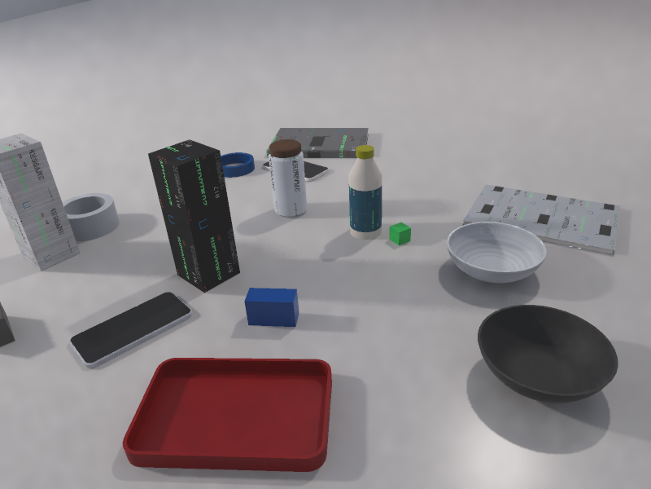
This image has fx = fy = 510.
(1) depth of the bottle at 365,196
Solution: 86.7 cm
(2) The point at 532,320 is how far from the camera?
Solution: 66.2 cm
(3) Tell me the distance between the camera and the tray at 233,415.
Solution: 59.0 cm
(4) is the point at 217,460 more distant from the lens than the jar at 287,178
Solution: No
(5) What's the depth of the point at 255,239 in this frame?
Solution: 93.3 cm
